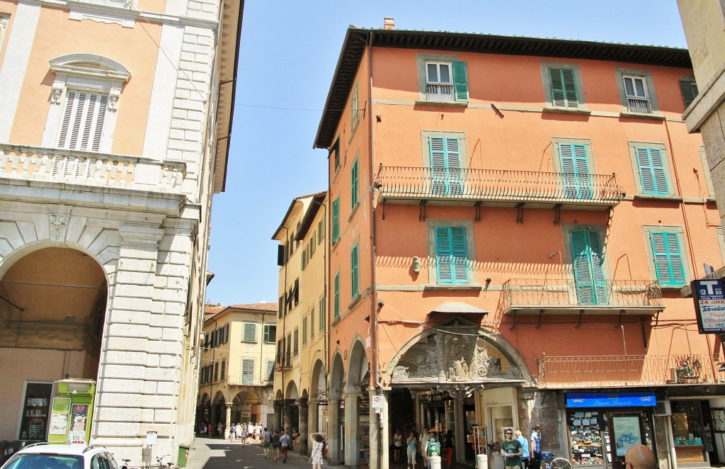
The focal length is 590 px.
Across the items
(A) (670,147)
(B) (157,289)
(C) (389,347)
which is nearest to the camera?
(B) (157,289)

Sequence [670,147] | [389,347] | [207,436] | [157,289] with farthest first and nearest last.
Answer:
[207,436] → [670,147] → [389,347] → [157,289]

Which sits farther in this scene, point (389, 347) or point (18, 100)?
point (389, 347)

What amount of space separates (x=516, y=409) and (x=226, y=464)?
45.7 feet

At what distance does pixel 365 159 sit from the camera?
20406 mm

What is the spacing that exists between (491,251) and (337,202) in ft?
29.3

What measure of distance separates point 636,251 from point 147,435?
16078 millimetres

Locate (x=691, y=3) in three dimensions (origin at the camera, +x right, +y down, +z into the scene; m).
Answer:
(5.34, -3.76, 9.62)

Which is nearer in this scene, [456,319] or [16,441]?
[16,441]

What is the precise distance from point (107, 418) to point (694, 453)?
684 inches

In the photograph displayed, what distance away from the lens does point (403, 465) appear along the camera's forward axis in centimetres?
2323

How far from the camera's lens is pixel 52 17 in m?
15.1

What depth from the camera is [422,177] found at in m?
19.5

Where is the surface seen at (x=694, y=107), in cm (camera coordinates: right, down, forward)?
(530, -203, 945)

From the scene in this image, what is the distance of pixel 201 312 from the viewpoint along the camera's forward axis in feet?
113

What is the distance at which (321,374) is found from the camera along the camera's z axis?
93.8 feet

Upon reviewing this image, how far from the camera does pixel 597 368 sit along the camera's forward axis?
18453 millimetres

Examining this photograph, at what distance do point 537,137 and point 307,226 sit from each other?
55.6ft

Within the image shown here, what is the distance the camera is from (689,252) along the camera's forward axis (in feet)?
66.1

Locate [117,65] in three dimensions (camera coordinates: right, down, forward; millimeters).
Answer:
(-6210, -4275, 14984)

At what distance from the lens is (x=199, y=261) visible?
26156 mm

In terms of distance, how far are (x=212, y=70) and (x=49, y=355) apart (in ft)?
29.9

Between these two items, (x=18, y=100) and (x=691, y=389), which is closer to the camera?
(x=18, y=100)
